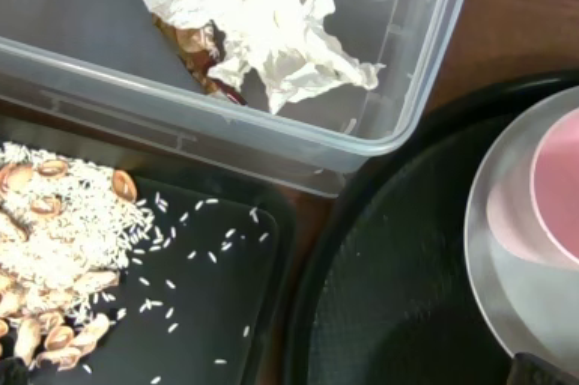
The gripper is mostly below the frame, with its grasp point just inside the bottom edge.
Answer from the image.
- the gold-brown wrapper at 193,44 left/right of gripper: left
- sensor-to-gold-brown wrapper at 193,44 distance (cm): 28.6
- gripper advance to level with the white napkin at 266,12 (cm): 21.9
